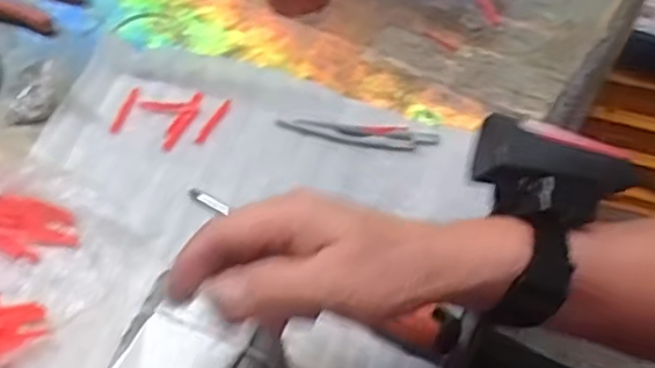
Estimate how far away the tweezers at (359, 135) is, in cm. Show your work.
Edges: (281, 127), (440, 137)
Actual size across the line of sight ≈ 11.4 cm
Size in pixels = √((440 − 281)² + (137 − 127)²) = 159 px
Focal length ≈ 740 px
Depth = focal length × actual size / size in pixels = 740 × 11.4 / 159 = 53.1 cm
